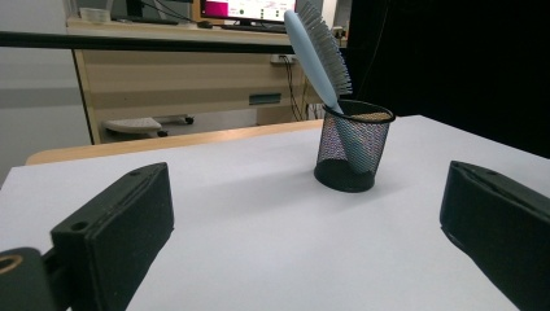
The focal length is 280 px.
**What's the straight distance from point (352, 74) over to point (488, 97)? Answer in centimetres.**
64 centimetres

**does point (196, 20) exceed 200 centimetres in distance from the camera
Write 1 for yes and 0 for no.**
0

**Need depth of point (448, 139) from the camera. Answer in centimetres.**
57 centimetres

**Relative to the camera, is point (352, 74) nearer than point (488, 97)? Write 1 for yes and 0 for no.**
0

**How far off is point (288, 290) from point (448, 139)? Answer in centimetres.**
51 centimetres

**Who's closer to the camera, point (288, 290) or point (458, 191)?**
Point (458, 191)

